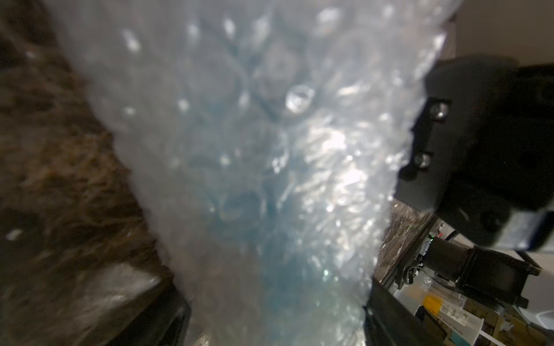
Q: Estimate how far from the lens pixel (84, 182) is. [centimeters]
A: About 6.3 centimeters
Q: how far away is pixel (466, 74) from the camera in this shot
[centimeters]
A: About 7.7 centimeters
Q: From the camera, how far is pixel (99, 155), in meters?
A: About 0.063 meters
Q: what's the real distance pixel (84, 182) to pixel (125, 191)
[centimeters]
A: About 1.1 centimeters
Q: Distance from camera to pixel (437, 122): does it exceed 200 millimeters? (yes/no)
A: No
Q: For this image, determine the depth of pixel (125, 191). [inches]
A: About 2.8 inches
